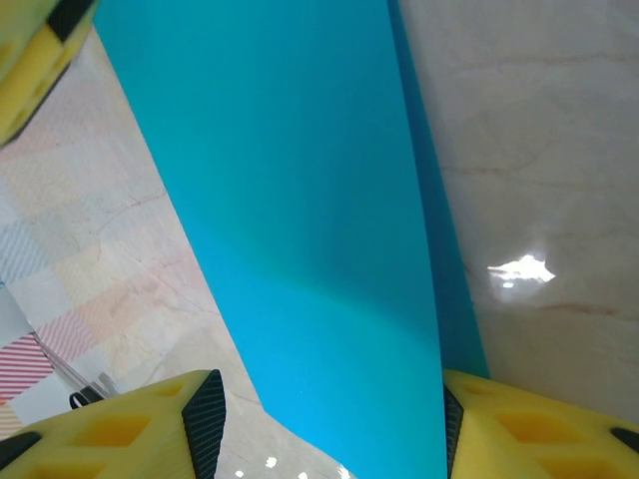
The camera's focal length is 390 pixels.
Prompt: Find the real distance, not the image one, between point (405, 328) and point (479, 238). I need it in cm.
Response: About 3.2cm

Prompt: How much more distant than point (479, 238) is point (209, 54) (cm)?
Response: About 2.1cm

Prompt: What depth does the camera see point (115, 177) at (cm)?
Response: About 15.9cm

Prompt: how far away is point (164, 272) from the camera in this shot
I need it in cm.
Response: About 17.3cm

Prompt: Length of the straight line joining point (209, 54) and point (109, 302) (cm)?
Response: About 21.1cm

